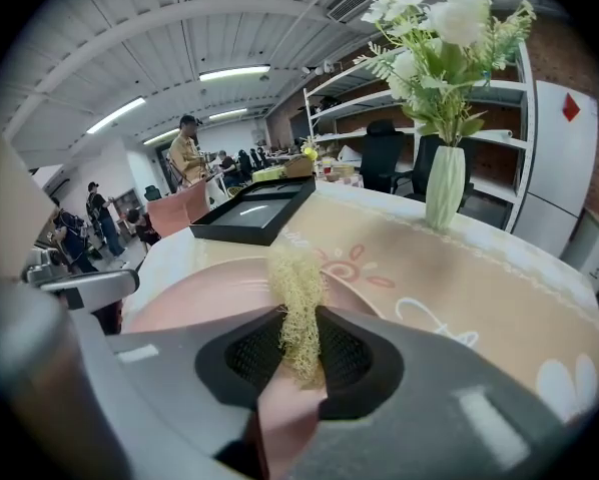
Operator: how far is it the plate @ (206,290) to the point at (282,95)
Measure in centimeters. Reply in plain English.
Robot: Between the plate @ (206,290) and the point at (282,95), the distance is 533 cm.
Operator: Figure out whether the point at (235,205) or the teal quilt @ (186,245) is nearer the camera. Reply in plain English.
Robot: I don't see a teal quilt.
Operator: Find which of the point at (208,253) and the point at (295,91) lies farther from the camera. Reply in plain English.
Robot: When the point at (208,253) and the point at (295,91) are compared by camera distance, the farther is the point at (295,91).
